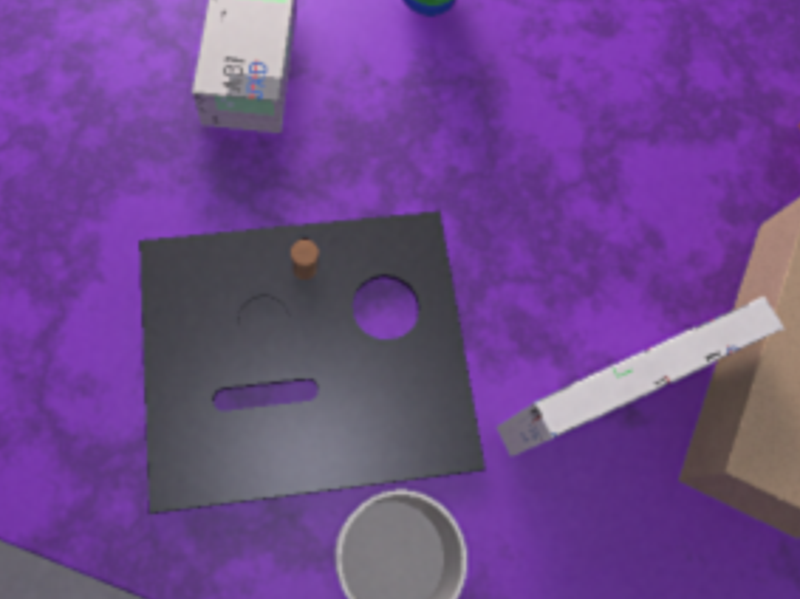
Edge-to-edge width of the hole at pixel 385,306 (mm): 47 millimetres
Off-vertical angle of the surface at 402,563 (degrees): 90 degrees
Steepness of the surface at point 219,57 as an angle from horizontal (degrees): 0 degrees
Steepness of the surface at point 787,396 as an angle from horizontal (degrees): 0 degrees
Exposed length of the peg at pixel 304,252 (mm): 33 millimetres
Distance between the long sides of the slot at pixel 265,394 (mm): 16 millimetres
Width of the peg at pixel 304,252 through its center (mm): 18 millimetres
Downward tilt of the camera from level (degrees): 73 degrees
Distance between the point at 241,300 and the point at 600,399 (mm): 249 millimetres
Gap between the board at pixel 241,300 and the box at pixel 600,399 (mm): 14 millimetres
